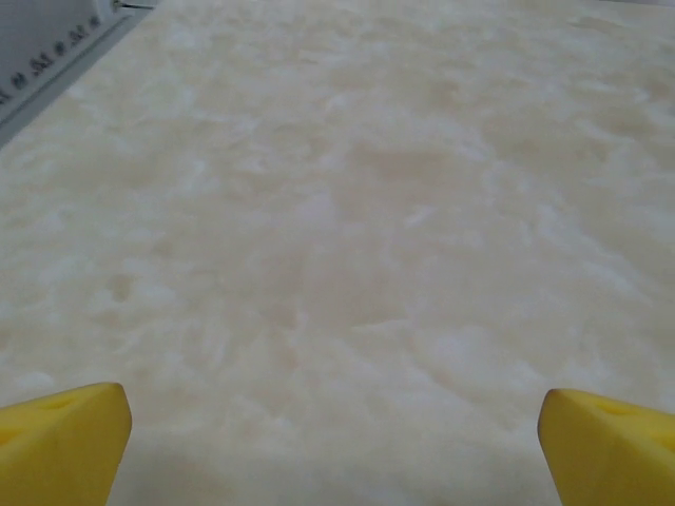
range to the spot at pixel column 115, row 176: 21.4 cm
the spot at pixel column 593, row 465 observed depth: 7.7 cm
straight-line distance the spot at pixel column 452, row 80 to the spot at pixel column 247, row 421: 25.1 cm
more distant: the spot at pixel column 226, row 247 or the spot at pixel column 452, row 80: the spot at pixel column 452, row 80
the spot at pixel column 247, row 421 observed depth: 13.9 cm
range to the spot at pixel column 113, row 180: 21.2 cm
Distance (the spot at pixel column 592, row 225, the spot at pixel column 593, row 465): 15.4 cm
